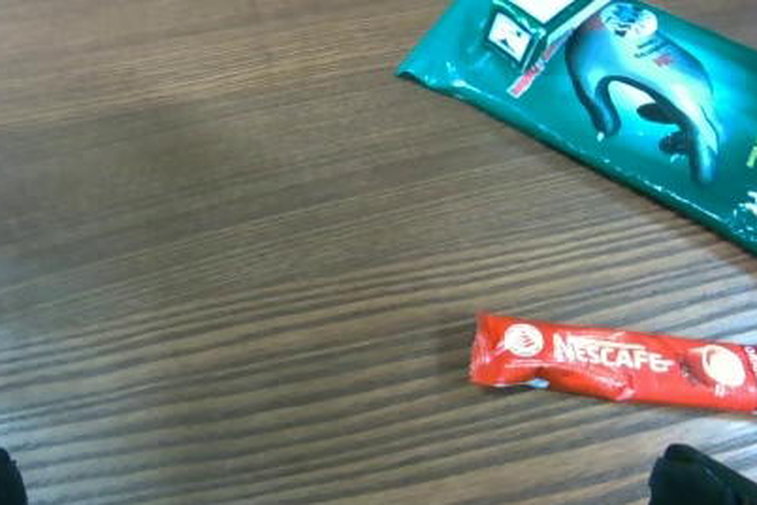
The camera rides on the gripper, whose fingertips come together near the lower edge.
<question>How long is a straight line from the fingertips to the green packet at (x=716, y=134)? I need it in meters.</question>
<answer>0.298</answer>
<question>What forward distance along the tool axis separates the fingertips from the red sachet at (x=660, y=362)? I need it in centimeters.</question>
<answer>13.5</answer>
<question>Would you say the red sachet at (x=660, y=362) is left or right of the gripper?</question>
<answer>right</answer>
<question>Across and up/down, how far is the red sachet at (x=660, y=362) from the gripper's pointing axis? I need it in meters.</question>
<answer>0.130 right and 0.072 down</answer>
